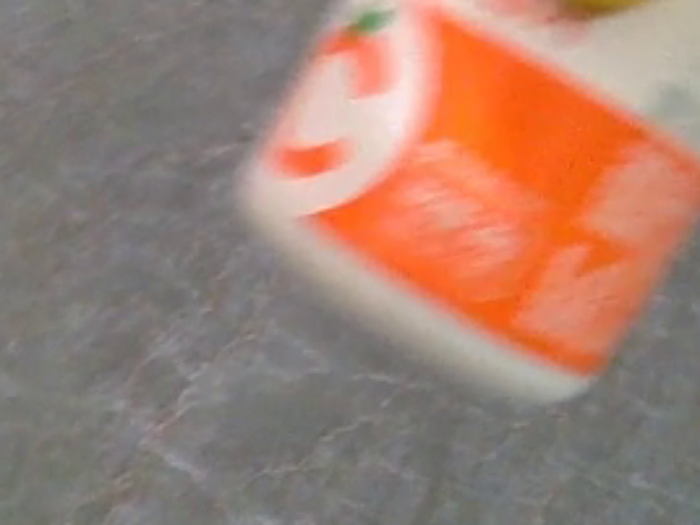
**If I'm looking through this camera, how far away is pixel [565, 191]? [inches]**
3.7in.

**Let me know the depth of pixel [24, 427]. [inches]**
13.1in.

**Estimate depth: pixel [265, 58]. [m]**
0.516m.

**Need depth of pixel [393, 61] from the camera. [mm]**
97mm.

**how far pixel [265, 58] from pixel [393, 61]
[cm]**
43.1cm.

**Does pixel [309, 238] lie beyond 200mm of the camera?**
No.

